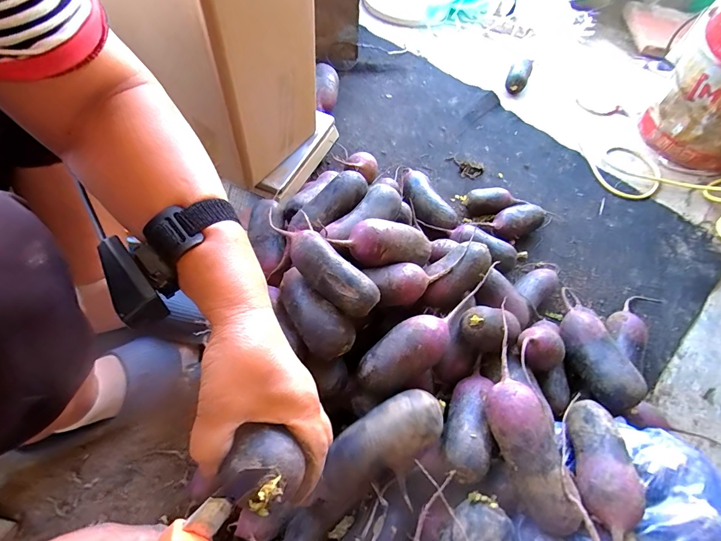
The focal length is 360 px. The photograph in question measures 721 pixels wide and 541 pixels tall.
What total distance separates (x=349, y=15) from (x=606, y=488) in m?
1.16

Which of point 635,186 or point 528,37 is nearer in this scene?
point 635,186

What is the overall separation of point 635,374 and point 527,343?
6.59 inches

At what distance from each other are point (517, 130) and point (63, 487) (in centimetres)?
123.4

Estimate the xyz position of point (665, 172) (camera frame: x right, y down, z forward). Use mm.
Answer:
(789, -255, 932)

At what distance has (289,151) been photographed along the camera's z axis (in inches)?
27.40

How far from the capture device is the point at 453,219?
0.72 metres

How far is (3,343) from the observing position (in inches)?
7.54

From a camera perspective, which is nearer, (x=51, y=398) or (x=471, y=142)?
(x=51, y=398)

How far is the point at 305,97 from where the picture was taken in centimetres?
64.3

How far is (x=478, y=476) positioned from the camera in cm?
40.0

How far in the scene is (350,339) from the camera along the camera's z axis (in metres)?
0.45

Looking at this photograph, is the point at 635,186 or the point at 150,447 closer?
the point at 150,447

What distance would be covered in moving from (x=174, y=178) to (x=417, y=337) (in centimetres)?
31.5

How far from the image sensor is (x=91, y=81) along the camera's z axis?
0.25m

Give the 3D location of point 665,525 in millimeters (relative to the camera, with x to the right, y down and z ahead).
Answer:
(309, 258, 364)

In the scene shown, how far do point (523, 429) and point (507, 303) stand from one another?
0.22 meters

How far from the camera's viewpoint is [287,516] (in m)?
0.45

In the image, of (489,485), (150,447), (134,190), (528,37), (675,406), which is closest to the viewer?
(134,190)

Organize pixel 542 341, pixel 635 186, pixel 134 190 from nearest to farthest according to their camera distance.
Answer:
pixel 134 190 < pixel 542 341 < pixel 635 186

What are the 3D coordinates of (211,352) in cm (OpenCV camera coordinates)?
(-10.1, 5.6, 24.4)

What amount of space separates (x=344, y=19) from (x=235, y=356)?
1077 mm

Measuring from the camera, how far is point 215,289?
25.3 centimetres
